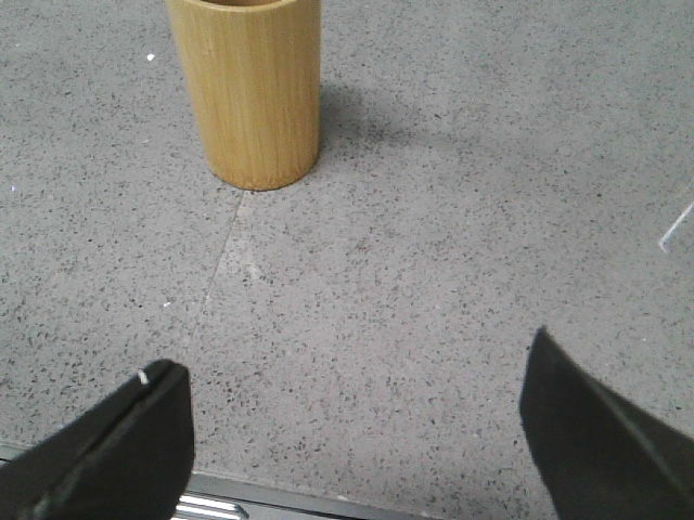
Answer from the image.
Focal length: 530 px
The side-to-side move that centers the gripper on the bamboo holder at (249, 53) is 5.1 cm left.
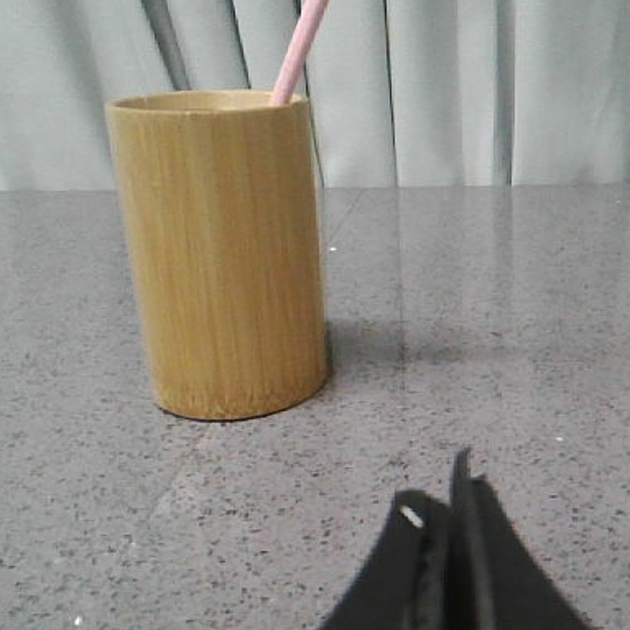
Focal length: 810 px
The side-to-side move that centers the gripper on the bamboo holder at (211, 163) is 8.8 cm left.
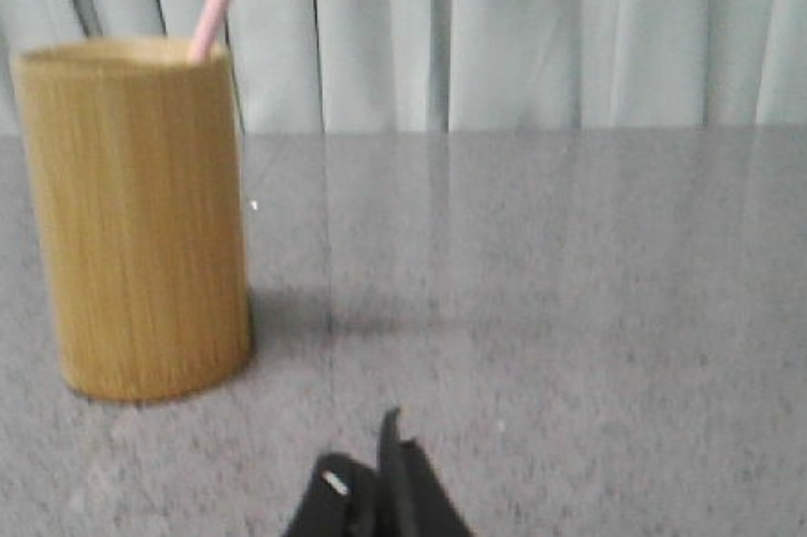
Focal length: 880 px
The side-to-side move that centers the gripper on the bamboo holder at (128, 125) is 8.5 cm left.
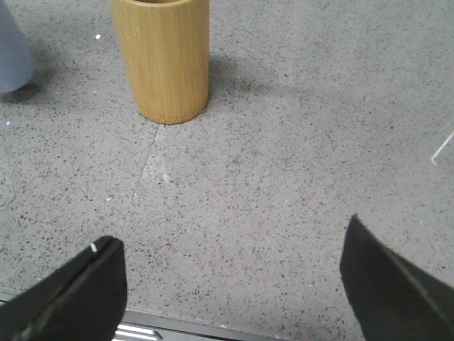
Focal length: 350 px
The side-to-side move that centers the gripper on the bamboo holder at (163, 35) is 5.1 cm left.
